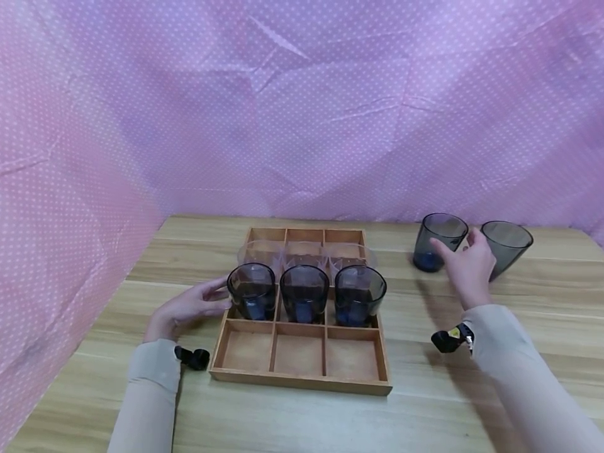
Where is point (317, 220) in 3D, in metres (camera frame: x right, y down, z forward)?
(0.040, -0.017, 0.748)

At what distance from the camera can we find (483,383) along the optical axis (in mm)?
449

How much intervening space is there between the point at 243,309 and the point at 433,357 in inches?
12.46

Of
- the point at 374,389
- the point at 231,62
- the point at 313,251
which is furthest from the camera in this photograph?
the point at 313,251

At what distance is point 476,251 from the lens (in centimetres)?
46.0

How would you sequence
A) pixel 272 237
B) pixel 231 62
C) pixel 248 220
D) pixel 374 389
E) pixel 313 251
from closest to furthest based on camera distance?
pixel 374 389 < pixel 231 62 < pixel 313 251 < pixel 272 237 < pixel 248 220

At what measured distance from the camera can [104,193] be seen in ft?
1.758

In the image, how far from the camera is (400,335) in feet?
1.665

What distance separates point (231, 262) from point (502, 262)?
0.503 meters

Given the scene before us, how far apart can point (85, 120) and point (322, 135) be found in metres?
0.446

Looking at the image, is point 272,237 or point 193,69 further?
point 272,237

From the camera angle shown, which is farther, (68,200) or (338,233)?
(338,233)

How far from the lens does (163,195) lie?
0.713m

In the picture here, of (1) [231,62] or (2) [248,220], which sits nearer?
(1) [231,62]

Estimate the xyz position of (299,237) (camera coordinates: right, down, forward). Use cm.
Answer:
(-0.7, 2.8, 66.1)

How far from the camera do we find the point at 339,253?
23.72 inches

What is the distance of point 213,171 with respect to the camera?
65.1cm

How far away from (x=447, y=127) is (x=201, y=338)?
58.0 centimetres

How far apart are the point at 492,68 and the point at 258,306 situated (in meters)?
0.526

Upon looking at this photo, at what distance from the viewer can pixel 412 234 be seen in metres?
0.712

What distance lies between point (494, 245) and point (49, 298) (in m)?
0.725

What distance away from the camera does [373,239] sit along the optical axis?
2.243ft

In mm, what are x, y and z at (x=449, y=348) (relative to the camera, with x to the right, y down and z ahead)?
(211, 195, 437)
